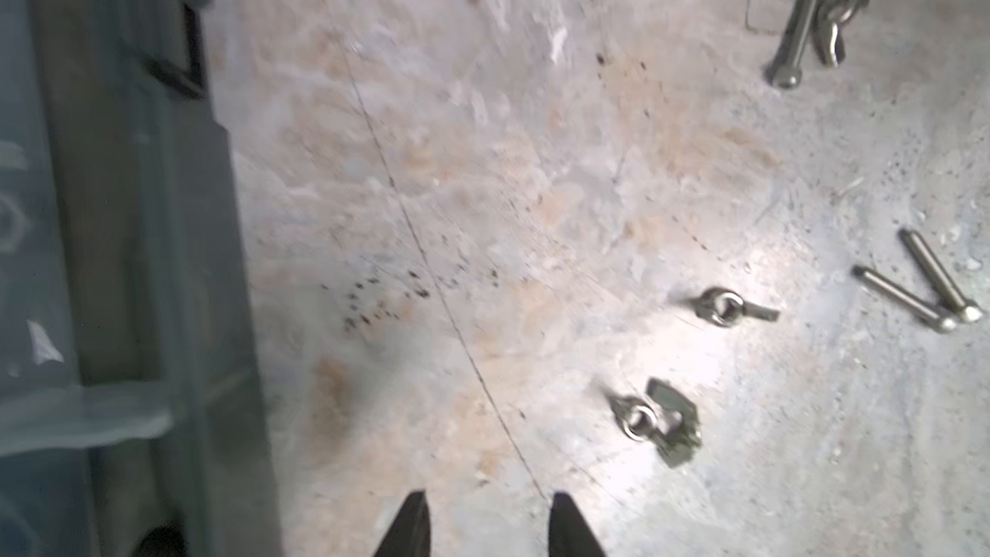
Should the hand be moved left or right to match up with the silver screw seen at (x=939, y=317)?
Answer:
right
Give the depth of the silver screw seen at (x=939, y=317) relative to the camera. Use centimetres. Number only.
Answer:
17
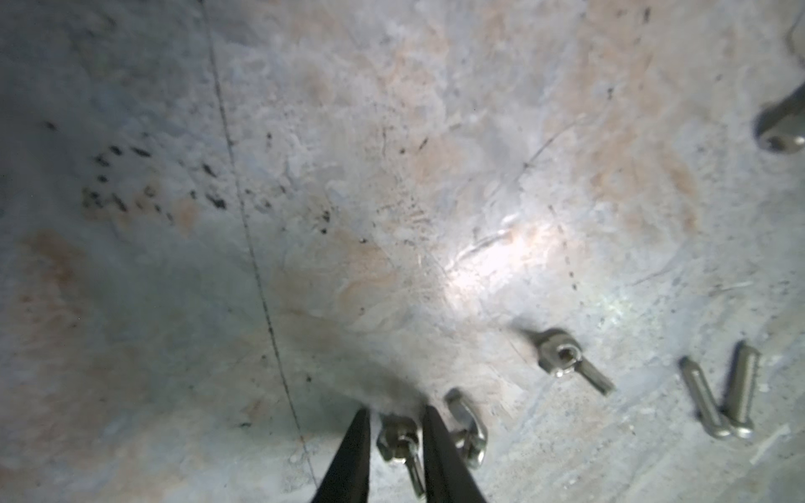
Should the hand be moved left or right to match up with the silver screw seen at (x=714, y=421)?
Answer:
right
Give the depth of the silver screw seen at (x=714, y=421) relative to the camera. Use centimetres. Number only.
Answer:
11
